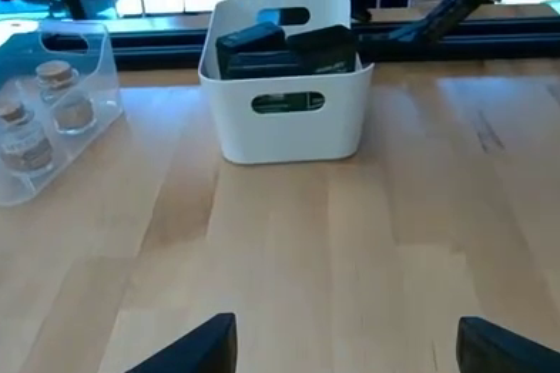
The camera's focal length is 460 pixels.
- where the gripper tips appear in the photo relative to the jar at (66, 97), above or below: below
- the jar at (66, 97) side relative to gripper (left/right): left
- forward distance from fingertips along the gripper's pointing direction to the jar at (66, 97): 33.5 cm
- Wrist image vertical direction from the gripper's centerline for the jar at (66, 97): up
